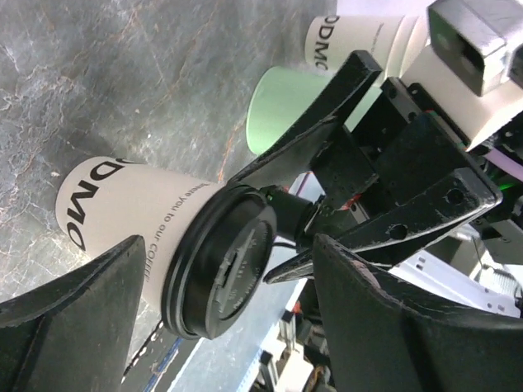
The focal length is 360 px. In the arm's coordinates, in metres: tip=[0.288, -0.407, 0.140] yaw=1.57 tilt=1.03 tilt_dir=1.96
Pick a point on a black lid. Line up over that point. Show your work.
Black lid: pixel (224, 247)
Where the gripper would land: (48, 166)
Offset right in the image ≈ 0.007 m
Offset up in the image ≈ -0.013 m
Image right, in the arm's axes = (cos(yaw), sin(yaw)) = (cos(1.57), sin(1.57)) = (0.001, 1.000)
Image up, in the arm's axes = (-sin(yaw), cos(yaw)) = (-1.000, 0.001)
Move = offset right · image right + offset up · image up = 0.007 · (0.001, 1.000) + (-0.013) · (-1.000, 0.001) = (0.013, 0.007) m
Target = tip + move = (0.288, -0.407) + (0.013, 0.007) = (0.301, -0.400) m
Length of the move = √(0.013² + 0.007²) = 0.015 m
Already lined up (within 0.02 m)? 0.015 < 0.02, so yes
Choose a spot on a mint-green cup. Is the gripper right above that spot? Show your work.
Mint-green cup: pixel (288, 90)
Where the gripper would land: (48, 166)
Offset right in the image ≈ 0.258 m
Offset up in the image ≈ -0.012 m, ignoring height (the point only appears above the landing spot because of the viewpoint)
Image right, in the arm's axes = (cos(yaw), sin(yaw)) = (cos(1.57), sin(1.57)) = (0.001, 1.000)
Image up, in the arm's axes = (-sin(yaw), cos(yaw)) = (-1.000, 0.001)
Move = offset right · image right + offset up · image up = 0.258 · (0.001, 1.000) + (-0.012) · (-1.000, 0.001) = (0.012, 0.258) m
Target = tip + move = (0.288, -0.407) + (0.012, 0.258) = (0.300, -0.149) m
Length of the move = √(0.012² + 0.258²) = 0.258 m
Lined up (within 0.02 m)? 0.258 ≥ 0.02, so no
